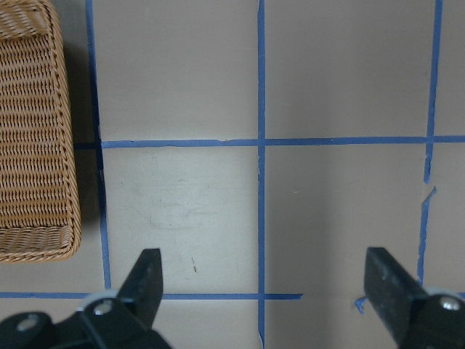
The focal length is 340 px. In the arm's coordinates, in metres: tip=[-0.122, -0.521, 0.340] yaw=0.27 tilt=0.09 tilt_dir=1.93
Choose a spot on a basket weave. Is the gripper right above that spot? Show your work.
Basket weave: pixel (39, 203)
Going straight down, the gripper lands at: (253, 173)
Error right in the image ≈ -0.309 m
Error up in the image ≈ -0.038 m
Image right, in the arm's axes = (cos(yaw), sin(yaw)) = (cos(0.27), sin(0.27)) = (0.964, 0.267)
Image up, in the arm's axes = (-sin(yaw), cos(yaw)) = (-0.267, 0.964)
Move = error right × image right + error up × image up = -0.309 × (0.964, 0.267) + (-0.038) × (-0.267, 0.964) = (-0.288, -0.119) m
Goal = tip + move = (-0.122, -0.521) + (-0.288, -0.119) = (-0.410, -0.640) m
Length of the move = √((-0.288)² + (-0.119)²) = 0.312 m
Lined up (within 0.02 m)? 0.312 ≥ 0.02, so no
